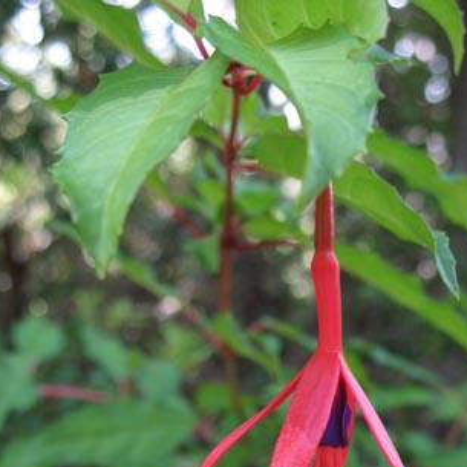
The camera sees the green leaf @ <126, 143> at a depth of 5in.
